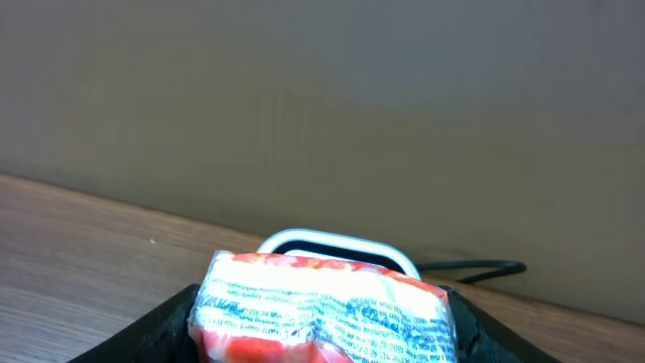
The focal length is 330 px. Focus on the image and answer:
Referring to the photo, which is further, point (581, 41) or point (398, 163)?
point (398, 163)

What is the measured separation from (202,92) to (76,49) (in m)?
0.103

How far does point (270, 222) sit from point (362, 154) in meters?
0.117

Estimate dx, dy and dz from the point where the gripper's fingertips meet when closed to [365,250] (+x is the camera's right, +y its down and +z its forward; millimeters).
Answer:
(27, 6, 93)

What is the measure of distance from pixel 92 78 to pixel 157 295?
0.587 feet

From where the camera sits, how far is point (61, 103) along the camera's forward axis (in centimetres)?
28.1

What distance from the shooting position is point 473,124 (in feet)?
0.668

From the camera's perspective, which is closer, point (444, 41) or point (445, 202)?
point (444, 41)

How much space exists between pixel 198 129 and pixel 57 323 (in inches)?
6.68

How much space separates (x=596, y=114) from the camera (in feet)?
0.596

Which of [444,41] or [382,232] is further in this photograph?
[382,232]

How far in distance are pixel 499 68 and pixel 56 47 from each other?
310mm

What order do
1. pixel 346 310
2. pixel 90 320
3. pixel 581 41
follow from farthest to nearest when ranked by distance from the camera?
1. pixel 90 320
2. pixel 581 41
3. pixel 346 310

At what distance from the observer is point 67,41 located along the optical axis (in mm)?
242

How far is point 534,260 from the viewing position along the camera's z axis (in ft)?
0.834

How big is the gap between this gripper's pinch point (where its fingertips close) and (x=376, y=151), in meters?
0.154

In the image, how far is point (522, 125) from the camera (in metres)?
0.196

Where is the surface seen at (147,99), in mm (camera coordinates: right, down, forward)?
(-135, -64, 256)

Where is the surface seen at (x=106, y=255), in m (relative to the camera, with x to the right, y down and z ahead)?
(-0.181, 0.064, 0.276)

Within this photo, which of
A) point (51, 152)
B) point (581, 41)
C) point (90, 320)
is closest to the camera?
point (581, 41)

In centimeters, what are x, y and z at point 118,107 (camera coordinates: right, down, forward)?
(-16.6, -6.0, 26.9)

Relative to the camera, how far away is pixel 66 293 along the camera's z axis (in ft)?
0.806

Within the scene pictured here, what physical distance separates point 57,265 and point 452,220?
1.047 feet

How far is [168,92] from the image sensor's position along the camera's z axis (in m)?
0.247

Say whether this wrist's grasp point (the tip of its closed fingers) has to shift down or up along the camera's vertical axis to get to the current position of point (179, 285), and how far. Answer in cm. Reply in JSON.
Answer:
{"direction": "down", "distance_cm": 4.9}

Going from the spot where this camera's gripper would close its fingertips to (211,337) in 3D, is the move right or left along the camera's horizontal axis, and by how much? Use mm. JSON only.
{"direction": "left", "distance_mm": 24}

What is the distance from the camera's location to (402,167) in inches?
9.27
